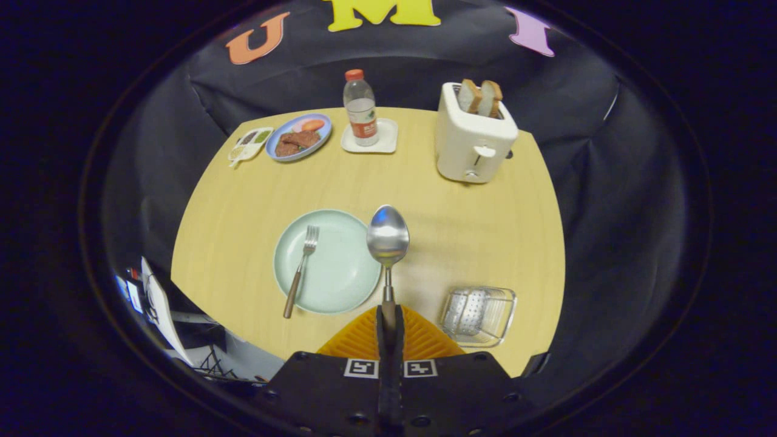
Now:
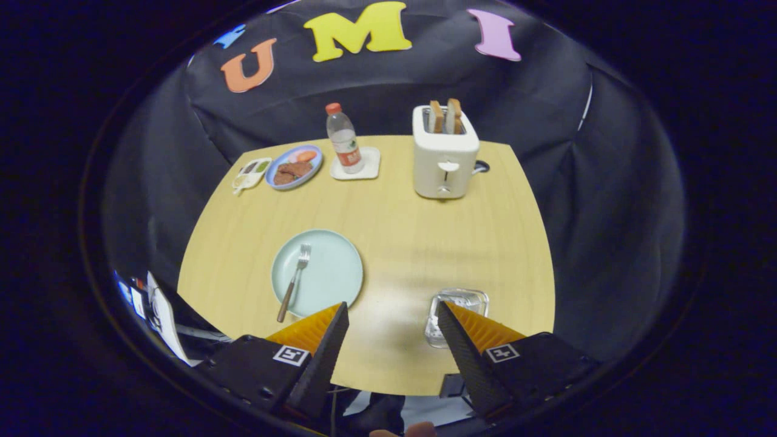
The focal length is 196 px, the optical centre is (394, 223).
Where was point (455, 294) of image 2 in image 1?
[478, 288]
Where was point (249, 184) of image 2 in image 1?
[247, 155]
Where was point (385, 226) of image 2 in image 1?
[403, 208]
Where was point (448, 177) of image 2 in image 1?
[479, 161]
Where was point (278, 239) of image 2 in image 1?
[281, 219]
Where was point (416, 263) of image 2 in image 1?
[436, 251]
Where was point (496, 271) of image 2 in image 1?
[514, 265]
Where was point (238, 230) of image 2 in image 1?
[234, 209]
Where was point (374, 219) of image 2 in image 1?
[392, 199]
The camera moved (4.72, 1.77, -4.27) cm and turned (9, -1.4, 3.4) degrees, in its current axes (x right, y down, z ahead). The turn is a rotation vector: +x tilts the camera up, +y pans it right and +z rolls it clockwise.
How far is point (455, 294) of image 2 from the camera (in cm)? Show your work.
In image 1: (478, 288)
Lens distortion: too large to triangulate
Depth by eye ≈ 31.4 cm
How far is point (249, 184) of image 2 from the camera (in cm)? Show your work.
In image 1: (247, 155)
Lens distortion: too large to triangulate
Depth by eye ≈ 52.3 cm
